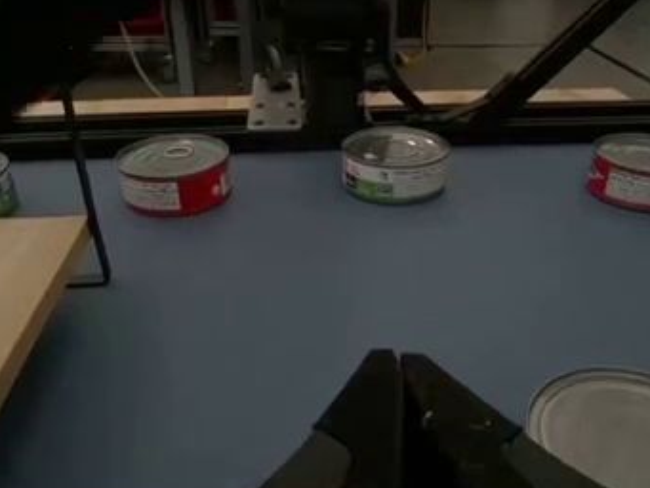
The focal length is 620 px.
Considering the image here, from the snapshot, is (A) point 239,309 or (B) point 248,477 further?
(A) point 239,309

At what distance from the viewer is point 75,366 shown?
31.7 centimetres

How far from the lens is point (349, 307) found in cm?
35.8

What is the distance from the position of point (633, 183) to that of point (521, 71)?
16.7 centimetres

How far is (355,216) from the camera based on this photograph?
1.495ft

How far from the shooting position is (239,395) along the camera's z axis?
0.976 ft

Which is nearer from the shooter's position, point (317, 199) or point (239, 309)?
point (239, 309)

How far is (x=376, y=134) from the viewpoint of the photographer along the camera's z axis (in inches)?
19.77

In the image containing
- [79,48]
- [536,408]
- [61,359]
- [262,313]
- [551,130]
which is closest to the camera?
[79,48]

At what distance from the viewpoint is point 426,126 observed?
578 millimetres

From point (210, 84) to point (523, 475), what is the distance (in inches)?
125.20

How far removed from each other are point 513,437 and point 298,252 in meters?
0.344

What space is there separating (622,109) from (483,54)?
3.327m

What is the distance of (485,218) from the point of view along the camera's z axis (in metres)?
0.453

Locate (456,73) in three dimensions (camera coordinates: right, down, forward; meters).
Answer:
(0.716, -0.922, 3.369)

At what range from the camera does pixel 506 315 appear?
34.9 centimetres

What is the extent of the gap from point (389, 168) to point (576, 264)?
0.488 feet

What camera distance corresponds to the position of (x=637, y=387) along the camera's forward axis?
0.254 m

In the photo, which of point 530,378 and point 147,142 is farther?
point 147,142

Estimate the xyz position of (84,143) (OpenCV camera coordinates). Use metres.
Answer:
(-0.215, -0.089, 0.568)

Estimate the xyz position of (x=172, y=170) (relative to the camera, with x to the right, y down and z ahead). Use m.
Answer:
(-0.109, -0.052, 0.453)

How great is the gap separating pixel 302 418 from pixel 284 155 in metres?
0.322

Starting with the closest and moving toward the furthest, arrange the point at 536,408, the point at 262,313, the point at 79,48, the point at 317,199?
1. the point at 79,48
2. the point at 536,408
3. the point at 262,313
4. the point at 317,199
